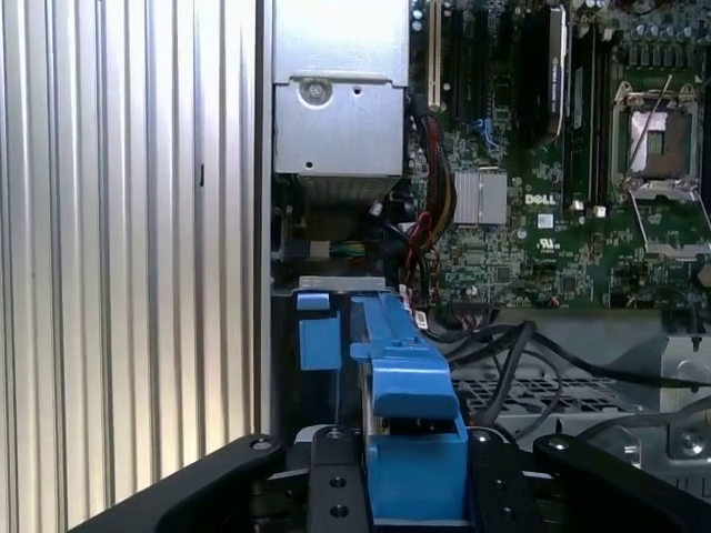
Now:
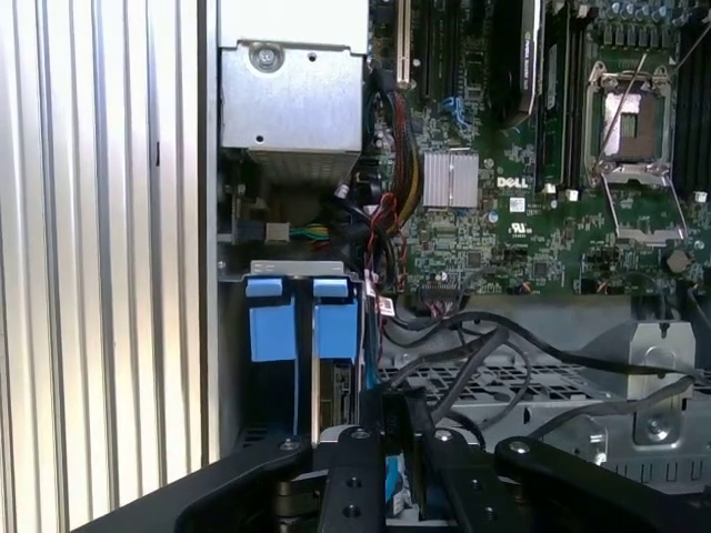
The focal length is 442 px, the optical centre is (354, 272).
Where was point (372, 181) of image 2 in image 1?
[406, 200]
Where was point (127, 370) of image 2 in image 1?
[171, 379]
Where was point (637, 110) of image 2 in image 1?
[663, 127]
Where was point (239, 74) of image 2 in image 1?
[291, 107]
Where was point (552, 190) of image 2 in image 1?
[580, 207]
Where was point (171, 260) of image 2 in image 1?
[214, 275]
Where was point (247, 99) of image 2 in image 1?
[298, 129]
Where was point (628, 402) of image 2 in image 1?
[661, 415]
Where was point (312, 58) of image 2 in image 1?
[357, 91]
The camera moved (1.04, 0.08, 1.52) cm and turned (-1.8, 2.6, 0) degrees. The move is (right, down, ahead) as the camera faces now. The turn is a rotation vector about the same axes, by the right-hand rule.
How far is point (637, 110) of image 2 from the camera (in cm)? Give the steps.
In image 1: (663, 127)
Lens distortion: small
With the camera's turn undone = (663, 127) rotated by (1.8, -2.6, 0) degrees = (637, 116)
Shift in y = 116 − 110 = 6 px, too small to triangulate
Depth by eye ≈ 36.3 cm
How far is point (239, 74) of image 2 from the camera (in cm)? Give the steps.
In image 1: (291, 107)
Lens distortion: small
With the camera's turn undone = (291, 107) rotated by (1.8, -2.6, 0) degrees = (269, 90)
Shift in x = 269 − 239 = 30 px
Pixels from centre = 269 − 354 = -85 px
Depth = (focal length × move right − pixels from centre × move ahead) ÷ shift = (442 × 1.04 − (-85) × 1.52) ÷ 30 = (459.68 − (-129.2)) ÷ 30 = 588.88 ÷ 30 = 19.6 cm
